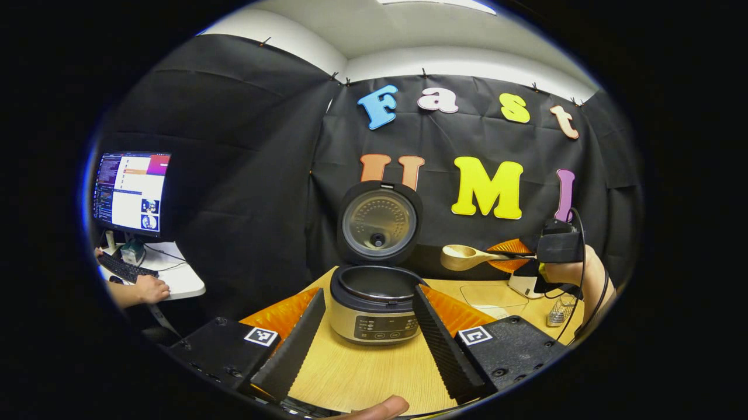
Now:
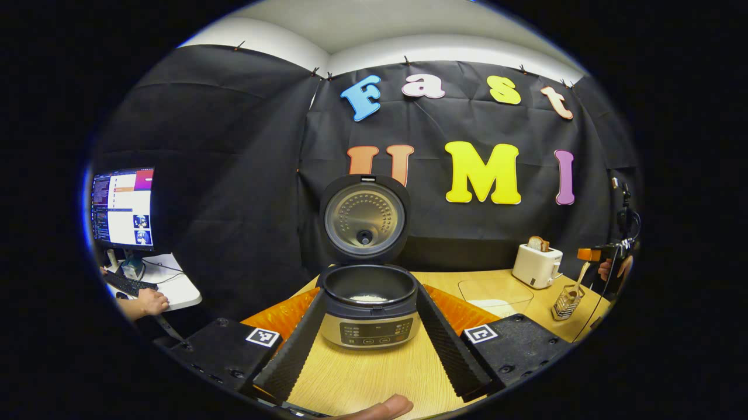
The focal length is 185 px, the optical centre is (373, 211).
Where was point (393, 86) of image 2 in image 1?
[409, 98]
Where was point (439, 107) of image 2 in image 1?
[451, 121]
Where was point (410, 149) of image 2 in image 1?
[421, 161]
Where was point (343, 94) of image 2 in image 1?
[360, 101]
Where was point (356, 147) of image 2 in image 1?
[369, 154]
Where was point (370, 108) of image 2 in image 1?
[385, 117]
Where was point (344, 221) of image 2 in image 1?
[360, 223]
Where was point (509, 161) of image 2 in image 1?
[514, 178]
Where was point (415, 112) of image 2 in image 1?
[429, 125]
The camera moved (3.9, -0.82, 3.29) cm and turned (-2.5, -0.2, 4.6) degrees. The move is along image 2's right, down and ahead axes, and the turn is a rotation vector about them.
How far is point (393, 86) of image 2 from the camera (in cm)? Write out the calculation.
Same point in image 1: (409, 98)
Lens distortion: too large to triangulate
Estimated depth ≈ 77.3 cm
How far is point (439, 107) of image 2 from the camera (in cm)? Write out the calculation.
Same point in image 1: (451, 121)
Lens distortion: too large to triangulate
Estimated depth ≈ 67.4 cm
